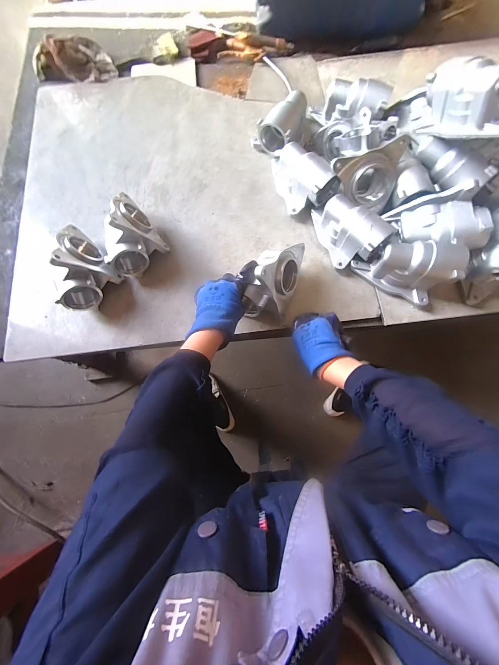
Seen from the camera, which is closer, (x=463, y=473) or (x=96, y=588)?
(x=96, y=588)

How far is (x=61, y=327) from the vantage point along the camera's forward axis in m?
0.557

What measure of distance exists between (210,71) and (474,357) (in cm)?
144.7

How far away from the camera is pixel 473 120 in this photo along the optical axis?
43.7 cm

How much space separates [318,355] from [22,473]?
1047 millimetres

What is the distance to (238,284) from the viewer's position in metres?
0.461

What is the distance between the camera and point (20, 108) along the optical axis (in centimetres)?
72.2

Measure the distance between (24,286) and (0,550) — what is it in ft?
2.859

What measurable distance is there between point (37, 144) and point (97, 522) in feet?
2.874

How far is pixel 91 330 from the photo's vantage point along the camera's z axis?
21.67 inches

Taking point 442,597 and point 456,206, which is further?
point 456,206

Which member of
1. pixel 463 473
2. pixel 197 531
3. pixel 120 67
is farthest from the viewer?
pixel 120 67

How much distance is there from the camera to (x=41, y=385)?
929 mm

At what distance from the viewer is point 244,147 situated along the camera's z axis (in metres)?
0.663

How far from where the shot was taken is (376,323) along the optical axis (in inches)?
21.80

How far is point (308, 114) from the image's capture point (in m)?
0.668

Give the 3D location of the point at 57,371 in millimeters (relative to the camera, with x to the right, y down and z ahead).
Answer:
(-676, 139, 928)

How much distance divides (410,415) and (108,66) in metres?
1.101

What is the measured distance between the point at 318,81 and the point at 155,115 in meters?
0.449

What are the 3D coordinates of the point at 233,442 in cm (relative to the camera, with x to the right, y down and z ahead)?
(-5.3, 37.4, 89.0)

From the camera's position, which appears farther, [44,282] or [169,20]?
[169,20]

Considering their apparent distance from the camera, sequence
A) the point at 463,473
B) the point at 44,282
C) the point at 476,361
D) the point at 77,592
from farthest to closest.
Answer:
1. the point at 476,361
2. the point at 44,282
3. the point at 463,473
4. the point at 77,592

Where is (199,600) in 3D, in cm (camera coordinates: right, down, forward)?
(-3.1, 16.8, 16.5)
